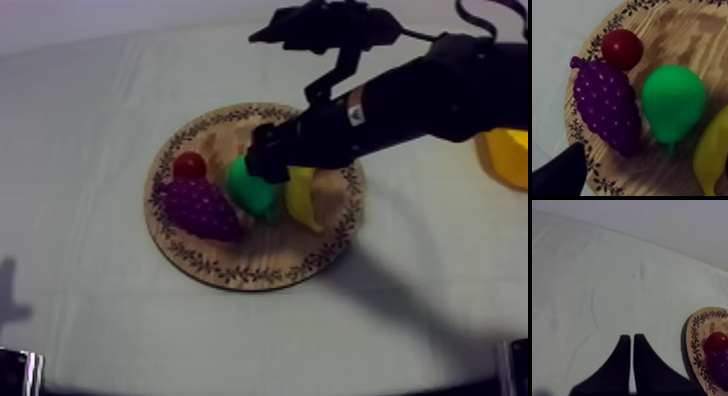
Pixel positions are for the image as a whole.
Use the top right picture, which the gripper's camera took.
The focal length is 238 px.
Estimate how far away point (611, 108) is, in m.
0.250
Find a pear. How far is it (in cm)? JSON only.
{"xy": [674, 102], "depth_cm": 23.4}
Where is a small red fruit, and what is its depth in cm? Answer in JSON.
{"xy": [621, 49], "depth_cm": 27.2}
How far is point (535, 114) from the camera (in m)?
0.331
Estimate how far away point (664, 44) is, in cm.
29.5
